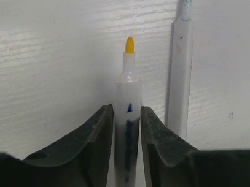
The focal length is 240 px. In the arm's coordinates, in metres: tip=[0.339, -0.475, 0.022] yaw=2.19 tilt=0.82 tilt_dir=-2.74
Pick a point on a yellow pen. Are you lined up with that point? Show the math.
Yellow pen: pixel (126, 87)
Going straight down, the gripper lands at: (126, 110)
Offset right in the image ≈ -0.002 m
Offset up in the image ≈ 0.015 m
Image right, in the arm's axes = (cos(yaw), sin(yaw)) = (cos(2.19), sin(2.19)) = (-0.580, 0.814)
Image up, in the arm's axes = (-sin(yaw), cos(yaw)) = (-0.814, -0.580)
Move = offset right × image right + offset up × image up = -0.002 × (-0.580, 0.814) + 0.015 × (-0.814, -0.580) = (-0.011, -0.010) m
New position = tip + move = (0.339, -0.475) + (-0.011, -0.010) = (0.328, -0.485) m
Distance to move = √((-0.011)² + (-0.010)²) = 0.015 m
Lined up (within 0.02 m)? 0.015 < 0.02, so yes
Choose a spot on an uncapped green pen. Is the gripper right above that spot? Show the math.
Uncapped green pen: pixel (181, 81)
Going straight down, the gripper lands at: (126, 110)
Offset right in the image ≈ 0.034 m
Offset up in the image ≈ 0.017 m
Image right, in the arm's axes = (cos(yaw), sin(yaw)) = (cos(2.19), sin(2.19)) = (-0.580, 0.814)
Image up, in the arm's axes = (-sin(yaw), cos(yaw)) = (-0.814, -0.580)
Move = offset right × image right + offset up × image up = 0.034 × (-0.580, 0.814) + 0.017 × (-0.814, -0.580) = (-0.034, 0.018) m
New position = tip + move = (0.339, -0.475) + (-0.034, 0.018) = (0.305, -0.457) m
Distance to move = √((-0.034)² + 0.018²) = 0.038 m
Lined up (within 0.02 m)? 0.038 ≥ 0.02, so no
